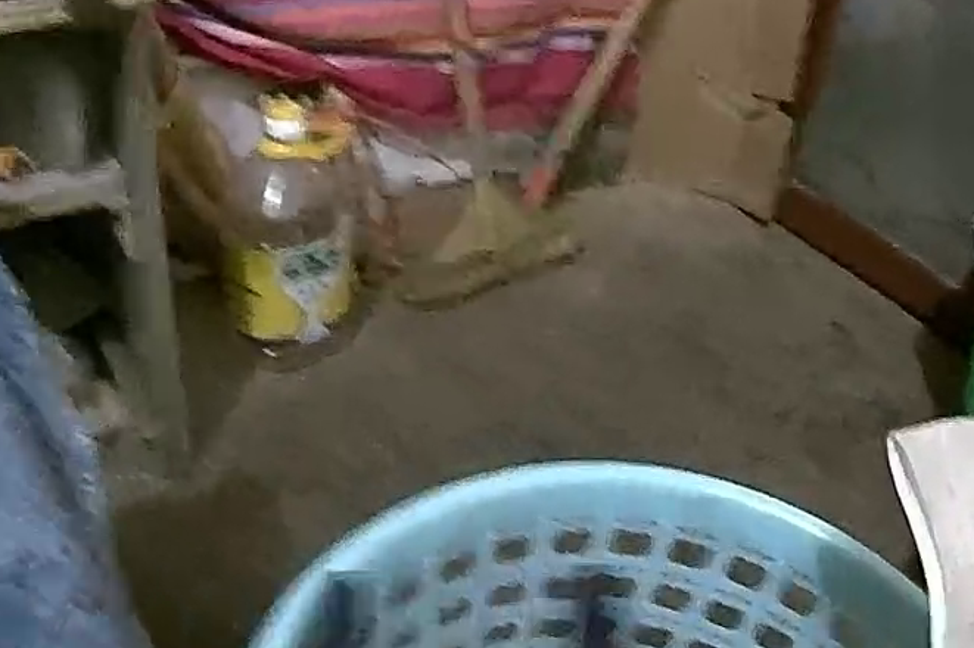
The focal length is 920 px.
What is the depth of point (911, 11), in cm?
128.1
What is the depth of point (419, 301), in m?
1.325
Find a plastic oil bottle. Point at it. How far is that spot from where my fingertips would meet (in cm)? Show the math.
Where the fingertips would meet: at (460, 614), depth ≈ 13.1 cm
Plastic oil bottle: at (295, 258), depth ≈ 109.3 cm
Forward = object depth - fingertip depth = 109.3 - 13.1 = 96.2 cm
Right of the fingertips ≈ -20.3 cm
Down from the fingertips ≈ -17.9 cm
Total distance = √(forward² + right² + down²) = √(96.2² + (-20.3)² + (-17.9)²) = 99.9 cm
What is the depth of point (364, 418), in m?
1.126
